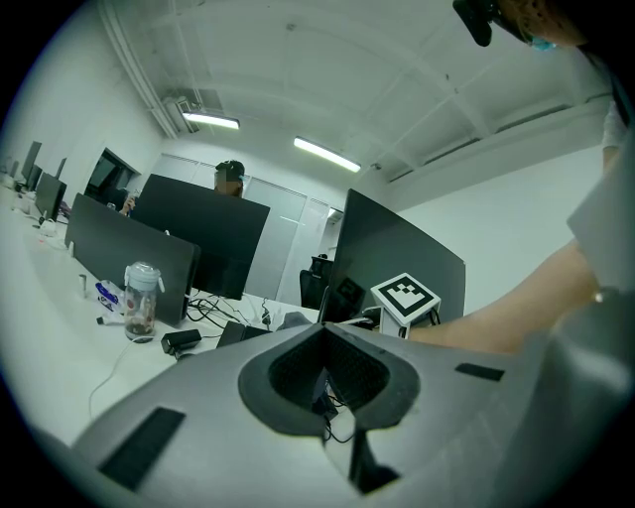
Question: When you look at this picture and think about how far things are from the camera, which would you say is nearer, the spot at pixel (385, 177) or the spot at pixel (406, 139)?
Answer: spot at pixel (406, 139)

Question: camera to the spot at pixel (306, 249) distance pls
(Unit: metres)
Answer: 2.82

Question: How far apart, point to point, are the spot at pixel (406, 139) and the spot at pixel (393, 273) (metres)?
Answer: 3.19

Question: Please identify which of the spot at pixel (302, 189) and the spot at pixel (393, 273) is nearest the camera.
Answer: spot at pixel (393, 273)

